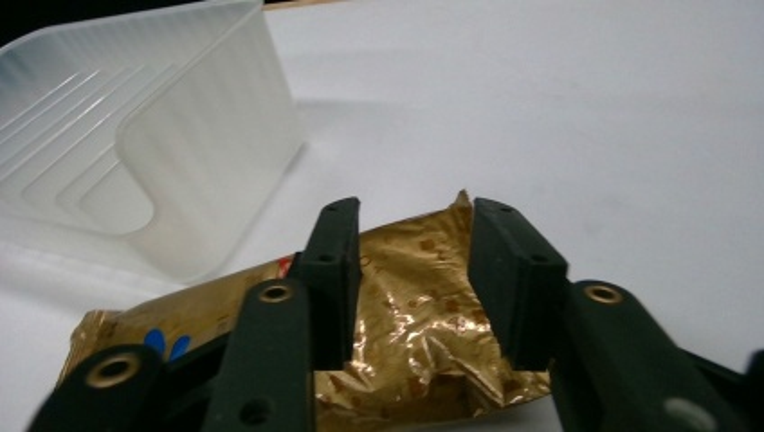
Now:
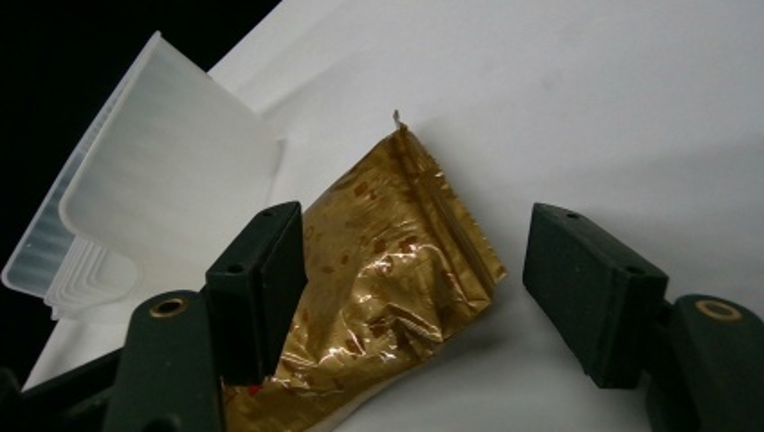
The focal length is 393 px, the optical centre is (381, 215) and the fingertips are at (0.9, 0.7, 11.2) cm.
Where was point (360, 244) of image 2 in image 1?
[430, 296]
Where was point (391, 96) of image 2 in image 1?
[439, 165]
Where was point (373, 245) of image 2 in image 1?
[445, 303]
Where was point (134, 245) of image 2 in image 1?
[160, 190]
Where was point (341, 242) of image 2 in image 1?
[406, 285]
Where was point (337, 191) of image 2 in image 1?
[398, 234]
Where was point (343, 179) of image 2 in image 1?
[403, 225]
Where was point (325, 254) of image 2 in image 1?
[387, 289]
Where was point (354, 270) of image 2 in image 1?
[424, 318]
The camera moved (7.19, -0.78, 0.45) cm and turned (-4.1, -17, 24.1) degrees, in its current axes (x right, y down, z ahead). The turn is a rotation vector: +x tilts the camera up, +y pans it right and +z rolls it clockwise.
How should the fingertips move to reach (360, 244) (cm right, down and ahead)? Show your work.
Same point in image 1: (430, 296)
Lens distortion: small
Without the rotation = (430, 296) rotated by (4.1, 17, -24.1) degrees = (579, 219)
Parallax in x = 579 - 360 = 219 px
Pixels from centre = 579 - 381 = 198 px
Depth = (focal length * move right - pixels from centre * move ahead) / parallax = (393 * 7.19 - 198 * 0.45) / 219 = (2825.67 - 89.1) / 219 = 2736.57 / 219 = 12.5 cm
Right of the camera = (x - centre x) * depth / focal length = (360 - 381) * 12.5 / 393 = -0.7 cm
Down from the camera = (y - centre y) * depth / focal length = (244 - 215) * 12.5 / 393 = 0.9 cm
From the fingertips = (right, down, depth) - fingertips = (-0.7, 0.9, 12.5) - (0.9, 0.7, 11.2) = (-1.6, 0.2, 1.3) cm
Is that point where the fingertips would close? maybe
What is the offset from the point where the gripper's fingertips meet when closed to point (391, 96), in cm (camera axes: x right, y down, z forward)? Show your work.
Same point in image 1: (439, 165)
Lens distortion: small
Without the rotation = (439, 165) rotated by (4.1, 17, -24.1) degrees = (530, 84)
Parallax in x = 530 - 391 = 139 px
Pixels from centre = 530 - 381 = 149 px
Depth = (focal length * move right - pixels from centre * move ahead) / parallax = (393 * 7.19 - 149 * 0.45) / 139 = (2825.67 - 67.05) / 139 = 2758.62 / 139 = 19.8 cm
Right of the camera = (x - centre x) * depth / focal length = (391 - 381) * 19.8 / 393 = 0.5 cm
Down from the camera = (y - centre y) * depth / focal length = (96 - 215) * 19.8 / 393 = -6.0 cm
From the fingertips = (right, down, depth) - fingertips = (0.5, -6.0, 19.8) - (0.9, 0.7, 11.2) = (-0.4, -6.7, 8.6) cm
Is that point where the fingertips would close? no
